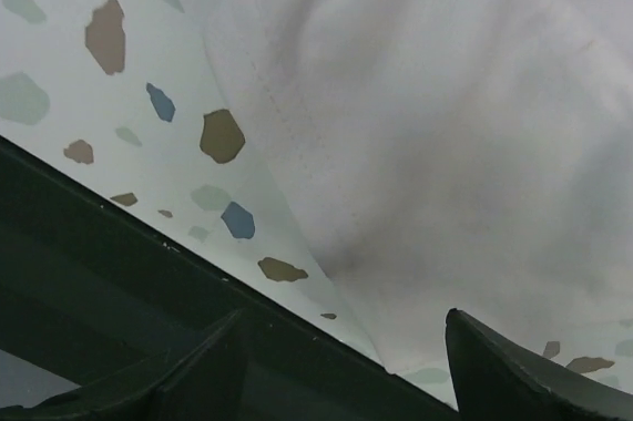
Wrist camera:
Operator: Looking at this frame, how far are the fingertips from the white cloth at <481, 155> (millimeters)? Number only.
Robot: 69
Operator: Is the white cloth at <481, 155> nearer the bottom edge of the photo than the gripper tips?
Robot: no
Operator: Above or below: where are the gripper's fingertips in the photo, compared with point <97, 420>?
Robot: above
